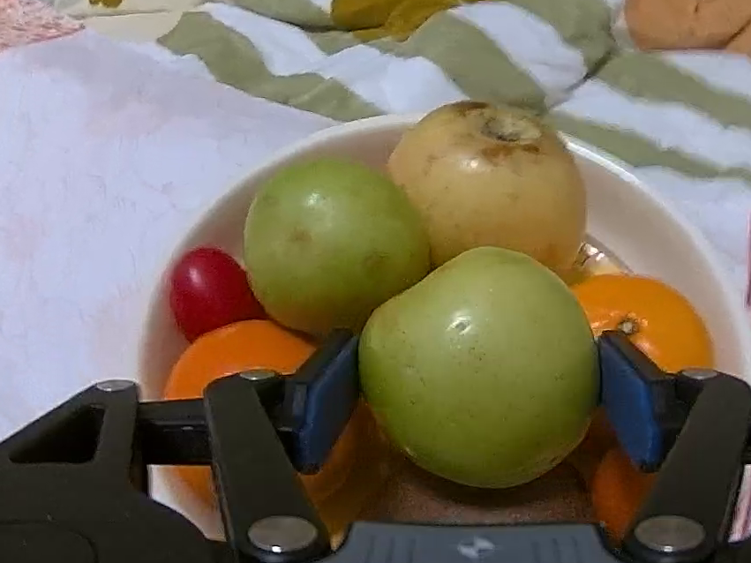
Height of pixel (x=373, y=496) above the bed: 0.033 metres
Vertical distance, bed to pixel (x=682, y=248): 0.031 metres
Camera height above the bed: 0.205 metres
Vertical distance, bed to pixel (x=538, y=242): 0.047 metres
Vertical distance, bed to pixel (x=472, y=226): 0.052 metres
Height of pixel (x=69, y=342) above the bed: 0.000 metres
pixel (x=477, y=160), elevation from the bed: 0.064 metres
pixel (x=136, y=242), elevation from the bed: 0.000 metres
